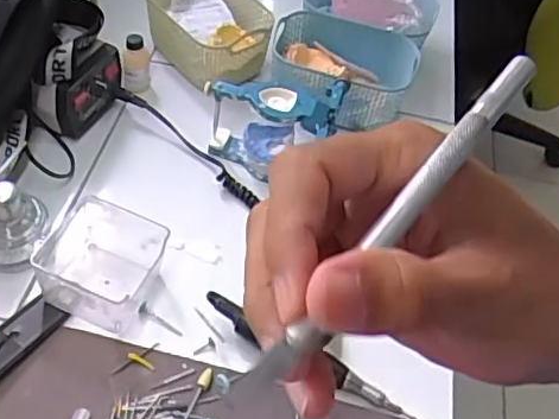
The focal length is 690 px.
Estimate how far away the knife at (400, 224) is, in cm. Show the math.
Opposite edges: (534, 67), (260, 387)
Actual span across the line of sight: about 11.9 cm
Span in pixels = sqrt((534 - 260)^2 + (387 - 67)^2) = 421 px
Distance from the camera = focal length * actual span / span in pixels = 690 * 11.9 / 421 = 19.5 cm
